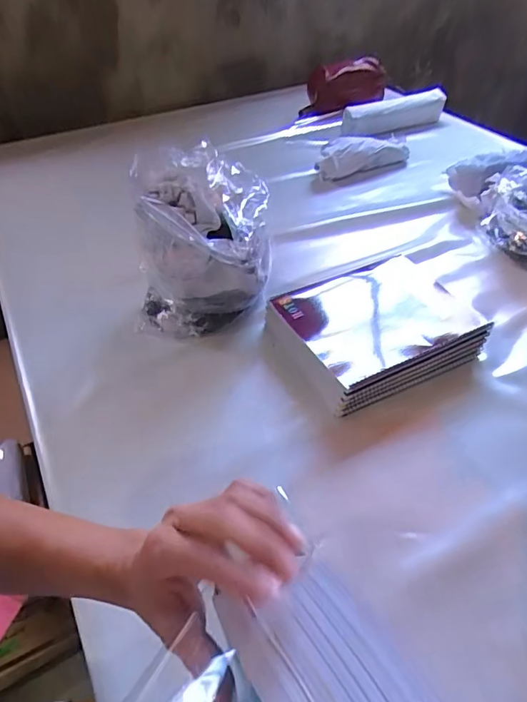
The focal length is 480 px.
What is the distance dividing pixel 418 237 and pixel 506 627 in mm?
650

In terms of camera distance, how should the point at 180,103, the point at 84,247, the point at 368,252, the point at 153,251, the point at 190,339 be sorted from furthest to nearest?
the point at 180,103 → the point at 84,247 → the point at 368,252 → the point at 190,339 → the point at 153,251

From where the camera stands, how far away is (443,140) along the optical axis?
1235 millimetres

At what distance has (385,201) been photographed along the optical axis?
0.998 m

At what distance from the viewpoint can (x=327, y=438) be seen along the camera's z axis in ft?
1.977

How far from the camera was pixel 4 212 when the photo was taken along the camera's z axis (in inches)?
45.67

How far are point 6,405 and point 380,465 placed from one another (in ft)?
3.214

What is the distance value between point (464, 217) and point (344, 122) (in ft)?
1.438

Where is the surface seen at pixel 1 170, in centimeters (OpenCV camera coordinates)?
(-63.1, -43.6, 115.2)

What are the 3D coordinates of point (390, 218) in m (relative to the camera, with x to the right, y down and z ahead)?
(0.248, -0.259, 0.937)

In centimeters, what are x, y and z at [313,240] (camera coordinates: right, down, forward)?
(9.3, -20.5, 88.4)

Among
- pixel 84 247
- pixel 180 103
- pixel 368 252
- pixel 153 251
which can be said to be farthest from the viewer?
pixel 180 103

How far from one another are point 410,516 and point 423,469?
0.211 feet

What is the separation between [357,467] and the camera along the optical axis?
57.0 cm

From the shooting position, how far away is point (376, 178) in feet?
3.553

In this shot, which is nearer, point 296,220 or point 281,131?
point 296,220

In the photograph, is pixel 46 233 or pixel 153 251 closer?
pixel 153 251

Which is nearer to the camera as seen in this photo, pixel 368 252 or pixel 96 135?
pixel 368 252

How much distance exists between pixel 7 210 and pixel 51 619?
910mm

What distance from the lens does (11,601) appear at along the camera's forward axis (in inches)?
33.38

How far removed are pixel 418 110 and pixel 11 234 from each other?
41.97 inches

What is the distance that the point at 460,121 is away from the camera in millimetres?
1254

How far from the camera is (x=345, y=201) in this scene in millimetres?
1019
